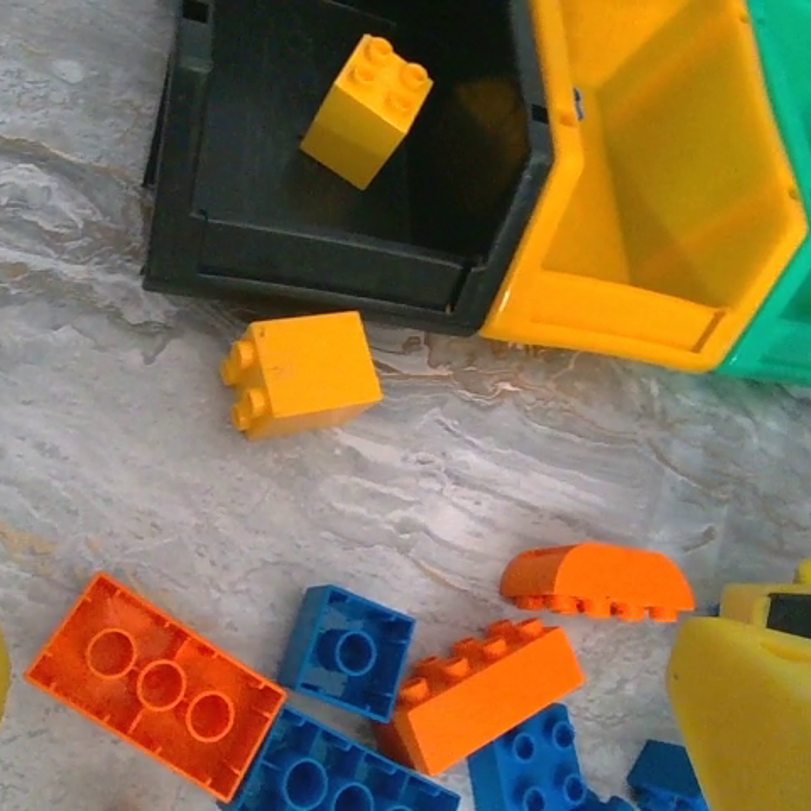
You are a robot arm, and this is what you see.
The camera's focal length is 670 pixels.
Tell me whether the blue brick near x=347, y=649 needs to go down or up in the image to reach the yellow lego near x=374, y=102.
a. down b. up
b
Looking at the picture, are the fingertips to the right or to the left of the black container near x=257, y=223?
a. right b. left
a
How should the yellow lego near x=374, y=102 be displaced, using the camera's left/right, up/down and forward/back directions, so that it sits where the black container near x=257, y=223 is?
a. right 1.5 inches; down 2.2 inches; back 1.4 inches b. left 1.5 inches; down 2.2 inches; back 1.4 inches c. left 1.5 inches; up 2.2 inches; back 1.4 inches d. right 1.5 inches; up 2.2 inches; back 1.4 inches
b
